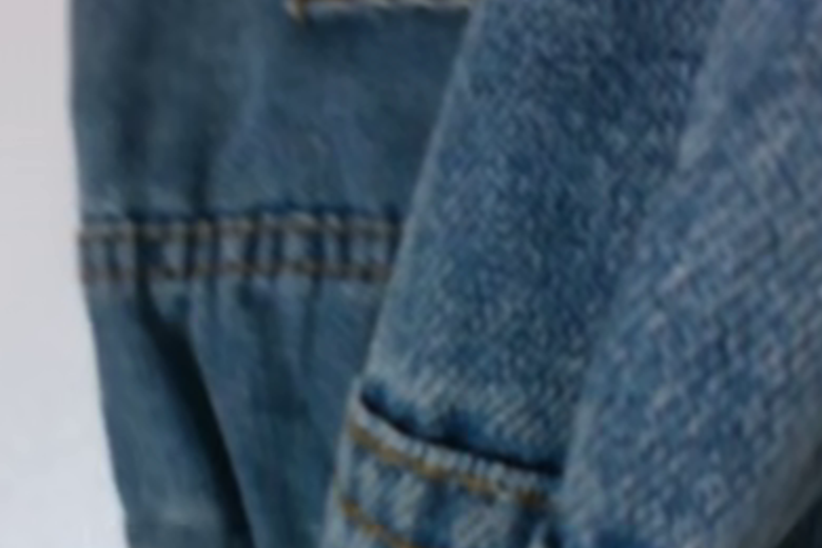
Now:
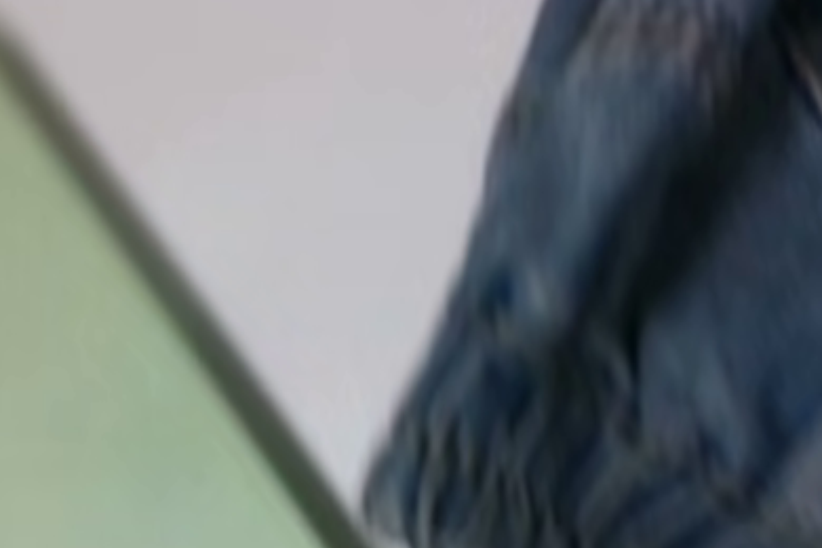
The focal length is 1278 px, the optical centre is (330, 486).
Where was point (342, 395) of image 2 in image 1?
out of view
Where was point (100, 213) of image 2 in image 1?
out of view
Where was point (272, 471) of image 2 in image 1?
out of view
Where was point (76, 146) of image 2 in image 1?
out of view
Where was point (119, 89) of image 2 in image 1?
out of view
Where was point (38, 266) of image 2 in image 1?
out of view
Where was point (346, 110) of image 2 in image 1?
out of view
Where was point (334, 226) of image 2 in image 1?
out of view
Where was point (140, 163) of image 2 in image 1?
out of view
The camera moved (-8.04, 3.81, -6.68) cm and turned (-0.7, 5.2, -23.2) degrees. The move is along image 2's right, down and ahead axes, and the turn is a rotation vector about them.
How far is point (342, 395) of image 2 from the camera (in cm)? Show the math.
In image 1: out of view, so can't triangulate
Depth ≈ 28.7 cm
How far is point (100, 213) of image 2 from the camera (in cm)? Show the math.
In image 1: out of view, so can't triangulate
Depth ≈ 30.5 cm
